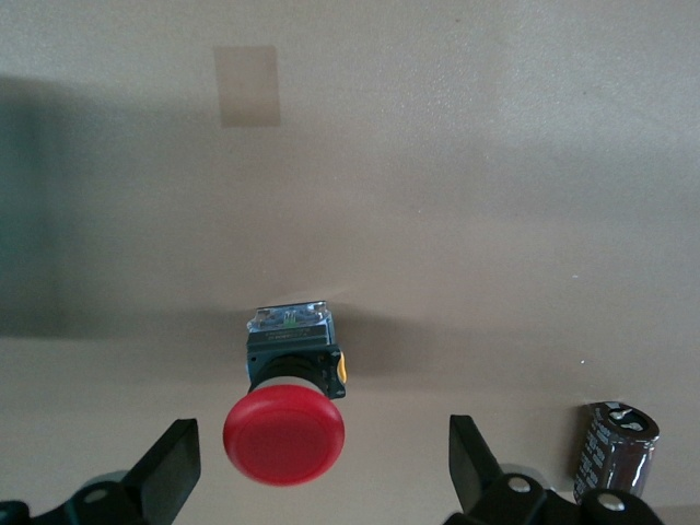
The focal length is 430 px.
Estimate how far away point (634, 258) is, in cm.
20.5
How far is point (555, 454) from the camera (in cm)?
24.2
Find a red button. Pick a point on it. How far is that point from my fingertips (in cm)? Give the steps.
Where the fingertips would meet: pixel (326, 427), depth ≈ 16.4 cm
Red button: pixel (286, 429), depth ≈ 12.8 cm
Ahead = object depth - fingertip depth = 12.8 - 16.4 = -3.6 cm
Right of the fingertips ≈ -1.0 cm
Down from the fingertips ≈ -1.3 cm
Distance = sqrt(ahead^2 + right^2 + down^2) = sqrt((-3.6)^2 + (-1.0)^2 + (-1.3)^2) = 4.0 cm
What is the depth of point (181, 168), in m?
0.174
